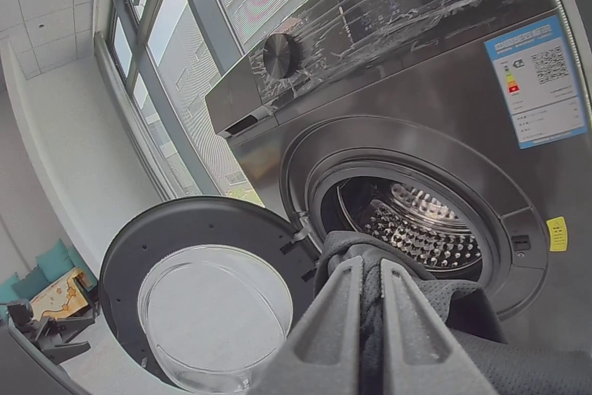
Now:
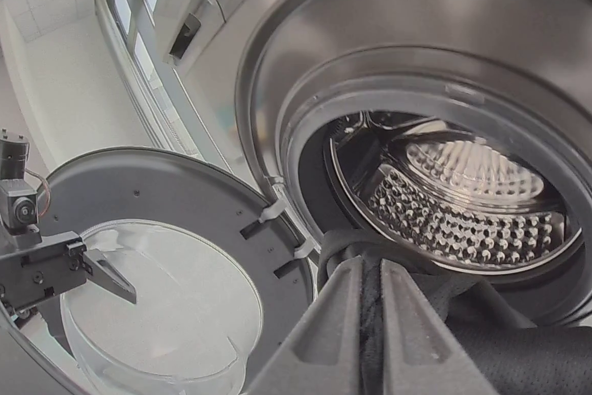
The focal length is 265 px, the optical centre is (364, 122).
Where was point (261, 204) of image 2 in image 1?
[292, 230]
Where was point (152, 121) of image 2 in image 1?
[147, 155]
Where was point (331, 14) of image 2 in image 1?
[341, 133]
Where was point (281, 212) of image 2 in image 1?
[306, 236]
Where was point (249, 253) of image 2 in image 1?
[286, 264]
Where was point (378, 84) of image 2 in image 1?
[365, 165]
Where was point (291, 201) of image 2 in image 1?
[312, 227]
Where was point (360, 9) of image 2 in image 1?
[355, 133]
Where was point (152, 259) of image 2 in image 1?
[222, 270]
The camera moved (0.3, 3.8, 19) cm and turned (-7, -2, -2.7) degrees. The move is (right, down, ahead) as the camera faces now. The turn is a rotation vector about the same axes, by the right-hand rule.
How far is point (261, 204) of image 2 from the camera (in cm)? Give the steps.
Match in image 1: (292, 230)
Lens distortion: too large to triangulate
Depth ≈ 32.4 cm
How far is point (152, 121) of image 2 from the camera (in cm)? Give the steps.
Match in image 1: (147, 155)
Lens distortion: too large to triangulate
Depth ≈ 274.3 cm
